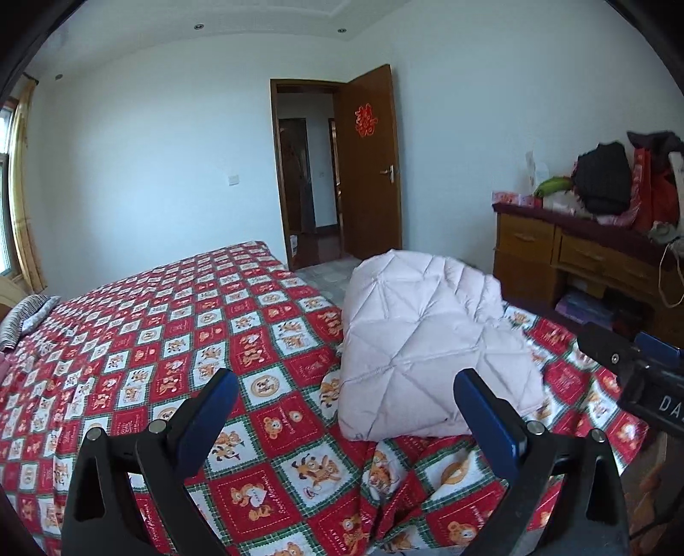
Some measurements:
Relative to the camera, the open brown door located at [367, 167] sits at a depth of 224.1 centimeters.
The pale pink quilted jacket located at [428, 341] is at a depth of 30.0 centimeters.
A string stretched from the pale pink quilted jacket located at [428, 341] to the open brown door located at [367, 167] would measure 230.8 centimeters.
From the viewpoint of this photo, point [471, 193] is 155.8 centimeters away.
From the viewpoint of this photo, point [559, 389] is 28.7 centimeters away.
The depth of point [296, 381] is 40.4 centimeters.
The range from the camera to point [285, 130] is 339.4 centimeters.
